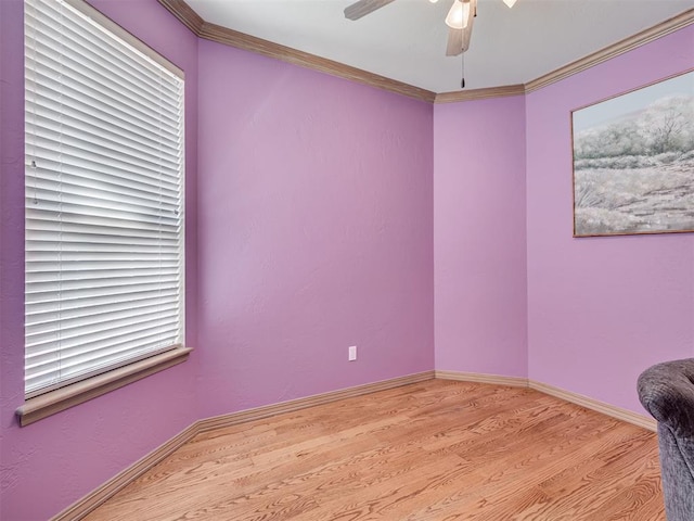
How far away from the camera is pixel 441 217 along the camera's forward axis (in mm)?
3025

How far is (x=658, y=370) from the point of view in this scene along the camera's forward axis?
1010 mm

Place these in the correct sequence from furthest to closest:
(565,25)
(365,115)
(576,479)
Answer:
(365,115) > (565,25) > (576,479)

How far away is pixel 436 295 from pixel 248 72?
231 centimetres

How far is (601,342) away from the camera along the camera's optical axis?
2.37 metres

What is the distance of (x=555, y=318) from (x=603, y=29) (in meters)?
2.00

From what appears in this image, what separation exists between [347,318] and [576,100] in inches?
94.2

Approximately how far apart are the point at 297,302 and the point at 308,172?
3.13 feet

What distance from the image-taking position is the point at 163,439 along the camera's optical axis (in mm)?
1821

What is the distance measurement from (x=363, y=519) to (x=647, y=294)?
219 centimetres

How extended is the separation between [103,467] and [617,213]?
3.30m

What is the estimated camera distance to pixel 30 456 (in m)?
1.22

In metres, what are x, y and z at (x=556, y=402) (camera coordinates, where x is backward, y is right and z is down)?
(-2.55, 1.61, 1.09)

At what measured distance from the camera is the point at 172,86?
75.8 inches

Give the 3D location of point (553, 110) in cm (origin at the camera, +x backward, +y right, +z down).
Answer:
(-264, 165, -120)

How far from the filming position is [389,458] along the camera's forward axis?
1.83m

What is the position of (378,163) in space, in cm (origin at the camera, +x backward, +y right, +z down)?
(-275, 27, -81)

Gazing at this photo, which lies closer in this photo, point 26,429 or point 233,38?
point 26,429

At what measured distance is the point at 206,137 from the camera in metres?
2.10

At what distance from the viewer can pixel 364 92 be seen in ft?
8.82

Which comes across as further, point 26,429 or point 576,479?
point 576,479

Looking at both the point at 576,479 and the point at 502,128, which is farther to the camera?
the point at 502,128

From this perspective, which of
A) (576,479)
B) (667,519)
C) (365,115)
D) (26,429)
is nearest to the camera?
(667,519)
